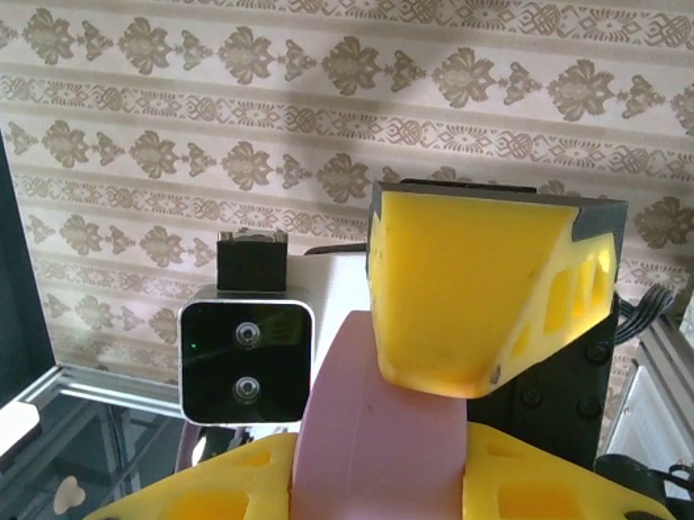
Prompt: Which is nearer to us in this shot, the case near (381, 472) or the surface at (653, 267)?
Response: The case near (381, 472).

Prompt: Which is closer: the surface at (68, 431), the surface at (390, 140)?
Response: The surface at (390, 140).

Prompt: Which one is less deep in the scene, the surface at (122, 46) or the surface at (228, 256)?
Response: The surface at (228, 256).

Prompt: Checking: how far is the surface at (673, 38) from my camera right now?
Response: 53.8 cm.

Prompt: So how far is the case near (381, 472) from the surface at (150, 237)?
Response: 77.2 cm.

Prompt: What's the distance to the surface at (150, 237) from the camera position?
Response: 78.3 cm.

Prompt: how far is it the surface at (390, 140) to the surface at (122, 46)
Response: 37.0 cm.

